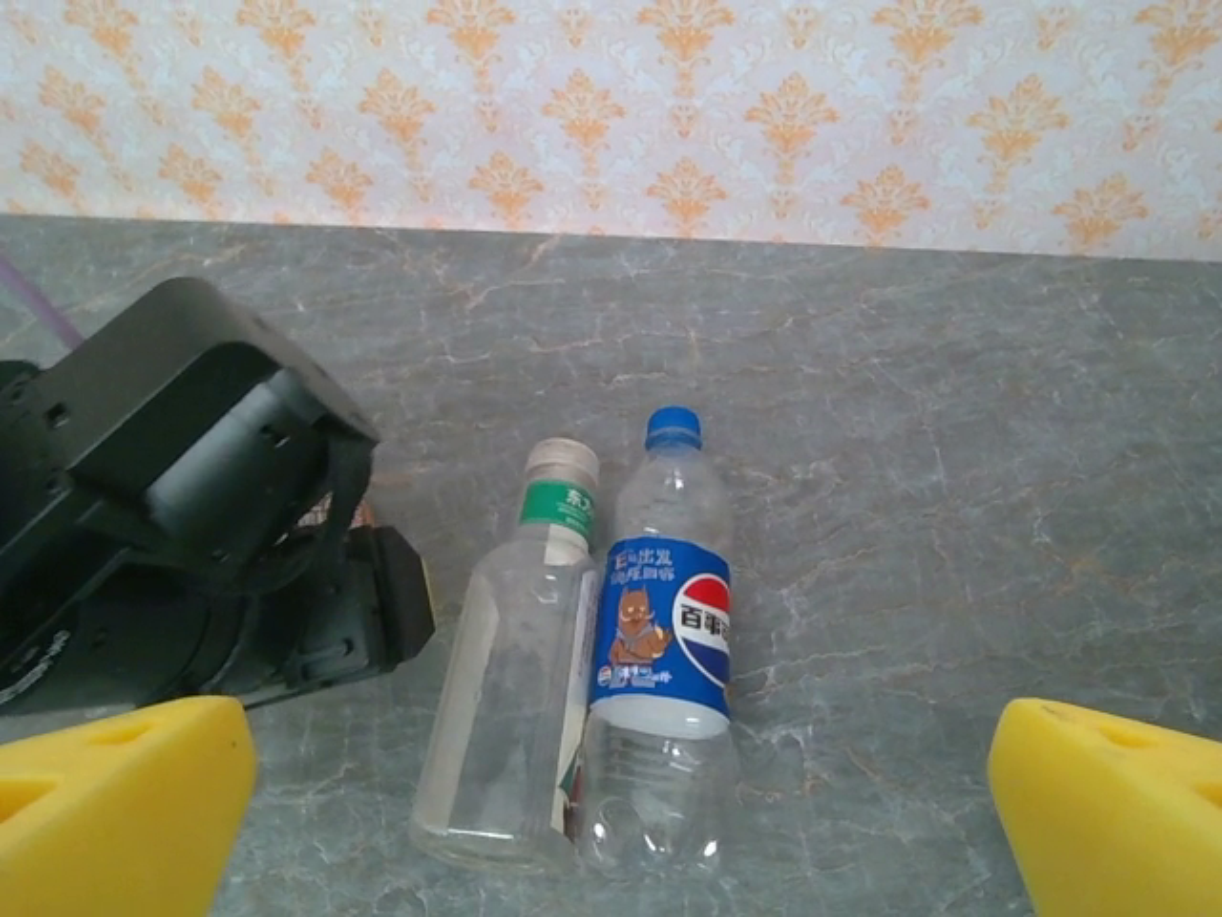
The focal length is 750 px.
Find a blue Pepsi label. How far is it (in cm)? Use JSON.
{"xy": [663, 610], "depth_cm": 33.1}
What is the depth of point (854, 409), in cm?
46.5
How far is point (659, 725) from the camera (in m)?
0.308
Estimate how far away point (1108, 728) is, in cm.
8.1
